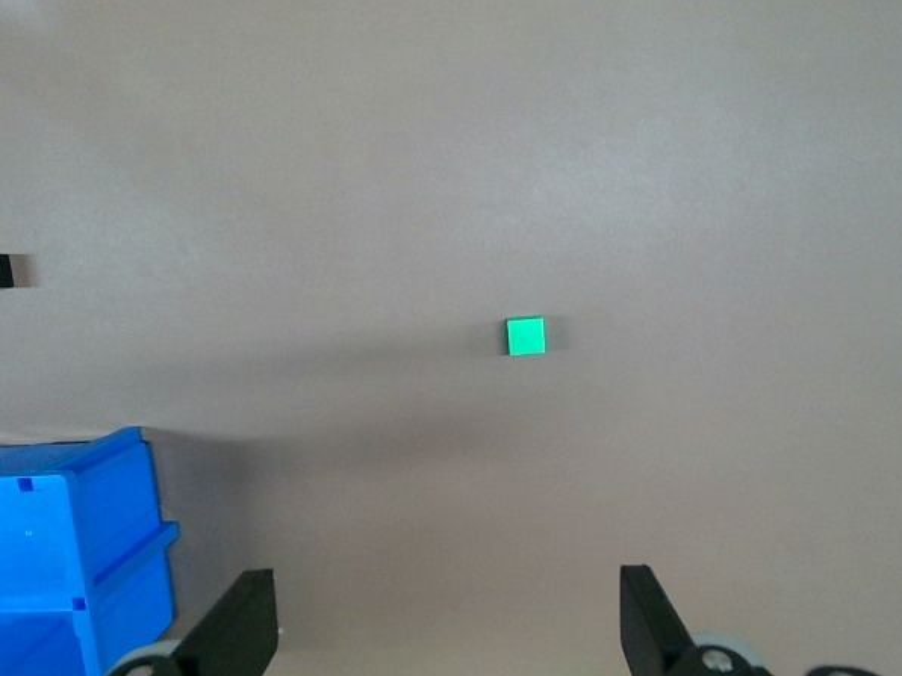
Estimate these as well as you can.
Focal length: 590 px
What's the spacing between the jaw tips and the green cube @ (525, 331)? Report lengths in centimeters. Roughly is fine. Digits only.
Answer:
44
